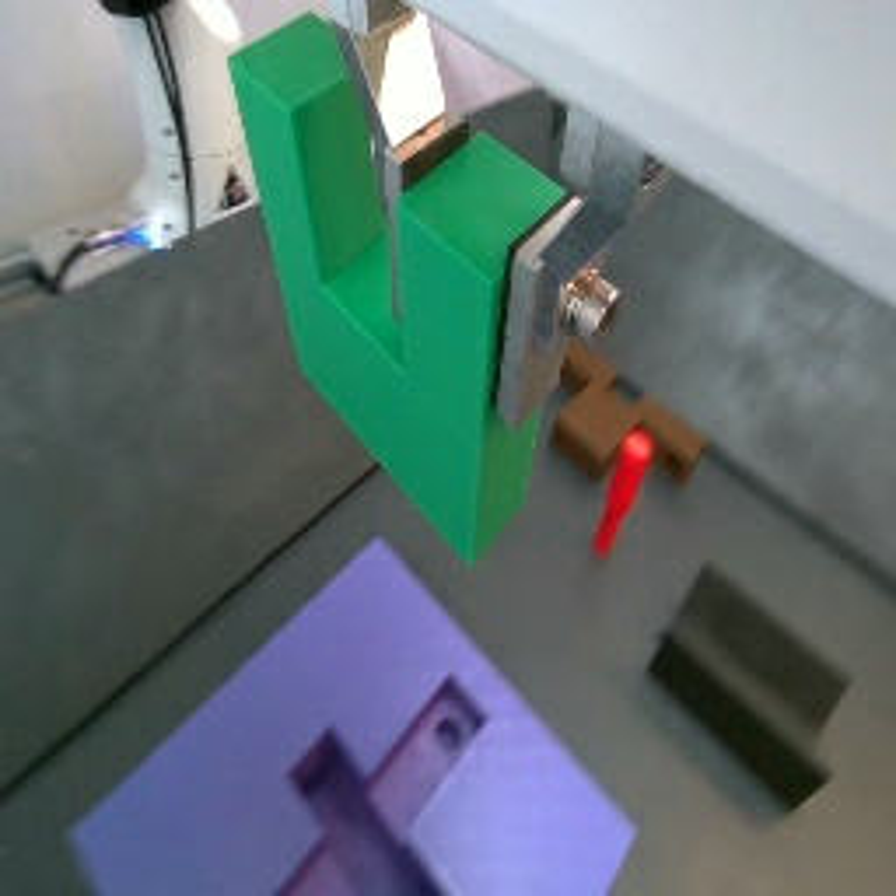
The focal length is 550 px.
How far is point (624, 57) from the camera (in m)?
0.069
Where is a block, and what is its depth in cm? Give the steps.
Location: (761, 670)
Edges: (710, 731), (800, 638)
Size in pixels = sqrt((800 - 710)^2 + (731 - 638)^2) = 129 px
Actual size: about 9.5 cm
Distance from the camera = focal length * actual size / size in pixels = 550 * 9.5 / 129 = 40.5 cm
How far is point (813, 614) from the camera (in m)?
0.490
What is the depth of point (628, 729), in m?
0.417
